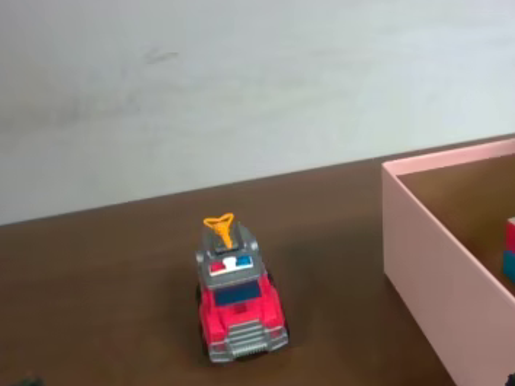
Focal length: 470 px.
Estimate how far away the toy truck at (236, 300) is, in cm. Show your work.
Real span: about 10.7 cm
Endpoints: (217, 219), (250, 355)
Span in pixels = sqrt((250 - 217)^2 + (355 - 219)^2) = 140 px
Depth = focal length * real span / span in pixels = 470 * 10.7 / 140 = 35.9 cm
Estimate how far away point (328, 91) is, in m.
0.59
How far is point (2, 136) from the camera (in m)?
0.57
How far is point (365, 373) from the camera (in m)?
0.32
